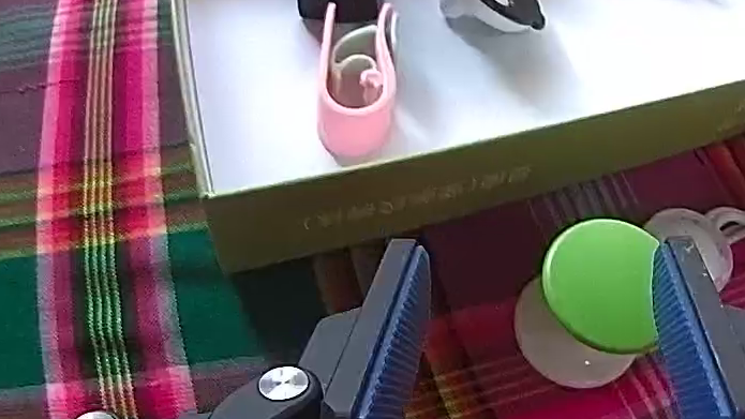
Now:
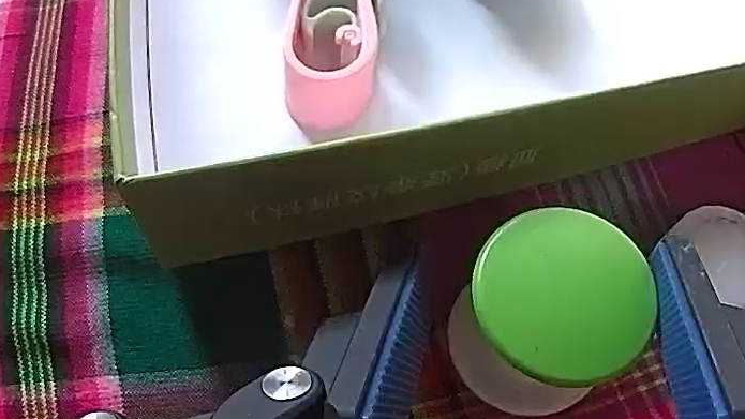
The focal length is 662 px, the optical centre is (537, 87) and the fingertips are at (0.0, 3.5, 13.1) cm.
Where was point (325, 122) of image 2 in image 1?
[354, 150]
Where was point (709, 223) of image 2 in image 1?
[674, 223]
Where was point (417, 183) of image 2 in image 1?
[435, 196]
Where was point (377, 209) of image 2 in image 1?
[405, 218]
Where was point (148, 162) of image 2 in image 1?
[207, 186]
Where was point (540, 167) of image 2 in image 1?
[533, 182]
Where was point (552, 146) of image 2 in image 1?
[541, 164]
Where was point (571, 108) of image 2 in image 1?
[555, 133]
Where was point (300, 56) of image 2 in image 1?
[333, 96]
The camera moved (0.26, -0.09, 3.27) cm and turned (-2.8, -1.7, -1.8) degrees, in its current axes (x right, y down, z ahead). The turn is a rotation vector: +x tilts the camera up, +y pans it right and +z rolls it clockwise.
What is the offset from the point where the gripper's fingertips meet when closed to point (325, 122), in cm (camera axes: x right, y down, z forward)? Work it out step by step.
Same point in image 1: (354, 150)
Lens distortion: small
Corrected for the turn = (354, 150) rotated by (2.8, 1.7, 1.8) degrees = (374, 112)
Disparity in x = 374 - 325 = 49 px
Pixels from centre = 374 - 537 = -163 px
Depth = (focal length * move right - pixels from centre * move ahead) / disparity = (662 * 0.26 - (-163) * 3.27) / 49 = (172.12 - (-533.01)) / 49 = 705.13 / 49 = 14.4 cm
Right of the camera ≈ -4.8 cm
Down from the camera ≈ 0.8 cm
Offset = (right, down, depth) - fingertips = (-4.8, 0.8, 14.4) - (0.0, 3.5, 13.1) = (-4.8, -2.7, 1.3) cm
Would the fingertips close on that exact spot? no
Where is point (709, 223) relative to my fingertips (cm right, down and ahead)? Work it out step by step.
Same point in image 1: (674, 223)
Lens distortion: small
Corrected for the turn = (674, 223) rotated by (2.8, 1.7, 1.8) degrees = (689, 195)
Disparity in y = 195 - 223 = -28 px
Pixels from centre = 195 - 87 = 108 px
Depth = (focal length * move down - pixels from centre * move ahead) / disparity = (662 * (-0.09) - 108 * 3.27) / (-28) = (-59.58 - 353.16) / (-28) = -412.74 / (-28) = 14.7 cm
Right of the camera ≈ 4.0 cm
Down from the camera ≈ 3.2 cm
Offset = (right, down, depth) - fingertips = (4.0, 3.2, 14.7) - (0.0, 3.5, 13.1) = (4.0, -0.3, 1.6) cm
Would the fingertips close on that exact spot? no
